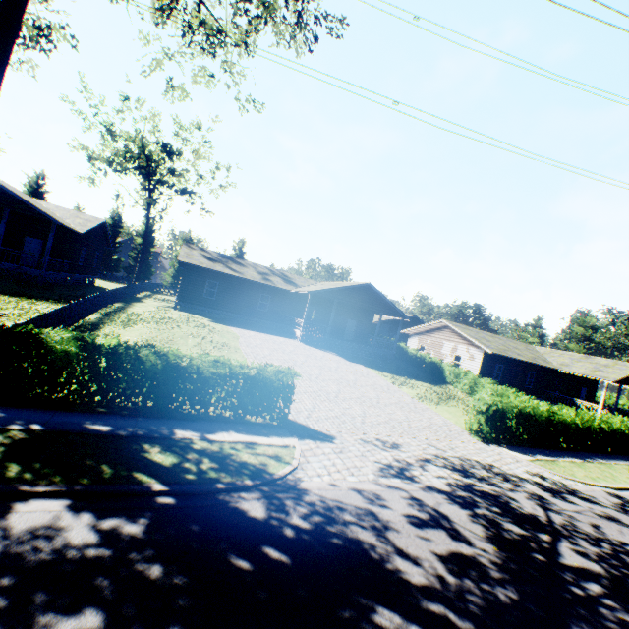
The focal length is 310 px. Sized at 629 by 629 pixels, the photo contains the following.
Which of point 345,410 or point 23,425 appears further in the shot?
point 345,410

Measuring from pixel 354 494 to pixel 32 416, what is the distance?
7626 mm

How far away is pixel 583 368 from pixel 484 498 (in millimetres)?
31157

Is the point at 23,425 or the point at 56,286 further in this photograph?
the point at 56,286

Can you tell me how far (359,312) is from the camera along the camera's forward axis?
34.6 meters

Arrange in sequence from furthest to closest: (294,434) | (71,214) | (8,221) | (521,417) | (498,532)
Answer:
(71,214) → (8,221) → (521,417) → (294,434) → (498,532)

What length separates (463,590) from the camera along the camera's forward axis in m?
5.24

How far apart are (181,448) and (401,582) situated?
5206mm

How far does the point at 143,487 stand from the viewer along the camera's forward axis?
5.70m

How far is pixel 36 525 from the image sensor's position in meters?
4.53

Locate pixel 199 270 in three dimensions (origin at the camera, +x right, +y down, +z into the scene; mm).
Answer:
(-10195, -3861, 27766)

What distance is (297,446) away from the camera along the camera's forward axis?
902 cm

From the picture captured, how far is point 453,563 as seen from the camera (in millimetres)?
5828

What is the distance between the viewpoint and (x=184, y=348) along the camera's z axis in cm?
1625

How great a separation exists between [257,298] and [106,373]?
2179 centimetres

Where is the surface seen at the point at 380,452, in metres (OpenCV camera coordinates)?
(2.15, 4.47, 10.18)

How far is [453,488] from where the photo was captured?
894 cm

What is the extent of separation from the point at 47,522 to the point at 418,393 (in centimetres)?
1856

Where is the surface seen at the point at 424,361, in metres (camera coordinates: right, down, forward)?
(10.97, 4.67, 31.48)

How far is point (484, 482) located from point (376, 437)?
358 cm

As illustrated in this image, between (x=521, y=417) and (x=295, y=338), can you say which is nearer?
(x=521, y=417)

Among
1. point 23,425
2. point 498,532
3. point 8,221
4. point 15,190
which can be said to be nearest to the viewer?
point 23,425

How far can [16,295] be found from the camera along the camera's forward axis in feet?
56.1
